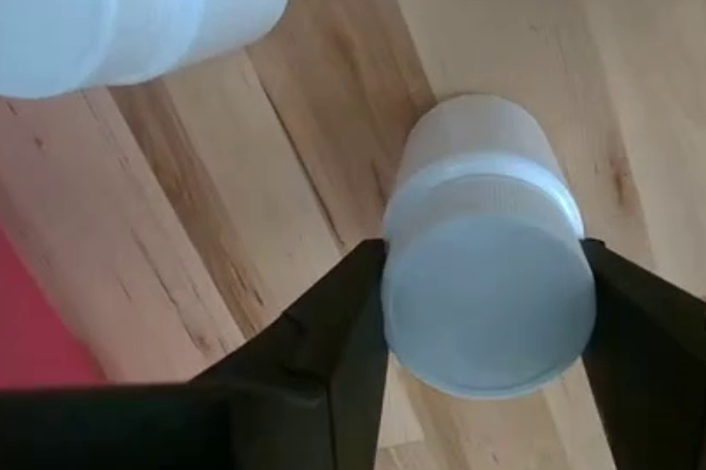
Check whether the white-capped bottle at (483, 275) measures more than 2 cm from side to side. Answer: yes
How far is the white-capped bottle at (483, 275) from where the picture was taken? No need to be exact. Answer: Looks like 9 cm.
